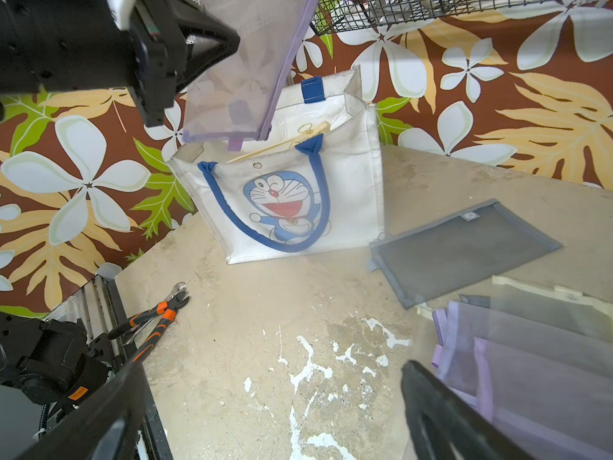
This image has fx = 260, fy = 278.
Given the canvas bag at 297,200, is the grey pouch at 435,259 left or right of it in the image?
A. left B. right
B.
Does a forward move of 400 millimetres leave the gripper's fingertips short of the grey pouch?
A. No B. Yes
A.
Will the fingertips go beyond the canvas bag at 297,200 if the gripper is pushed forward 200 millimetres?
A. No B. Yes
A.
